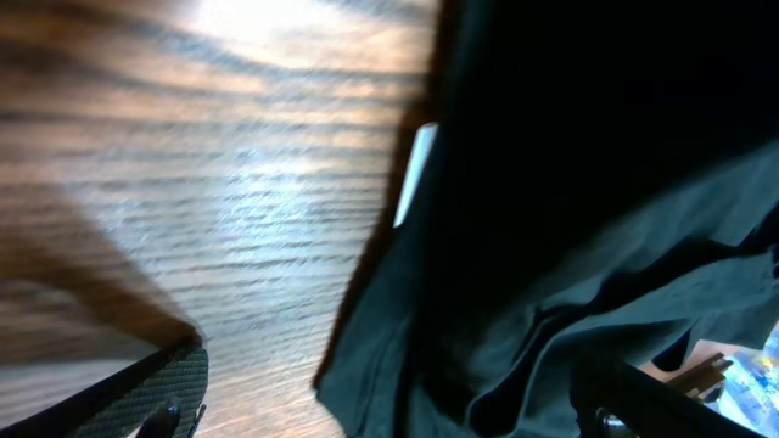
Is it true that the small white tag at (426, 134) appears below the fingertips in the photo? no
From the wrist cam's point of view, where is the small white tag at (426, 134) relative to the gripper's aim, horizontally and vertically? right 0.009m; up 0.051m
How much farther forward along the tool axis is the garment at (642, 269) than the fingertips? 0.051m
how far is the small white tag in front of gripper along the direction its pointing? 0.017m
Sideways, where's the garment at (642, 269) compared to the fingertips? right 0.093m
